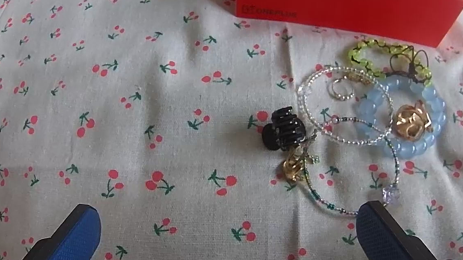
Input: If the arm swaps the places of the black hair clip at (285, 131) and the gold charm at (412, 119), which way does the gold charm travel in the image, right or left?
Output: left
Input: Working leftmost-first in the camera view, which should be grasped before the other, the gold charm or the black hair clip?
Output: the black hair clip
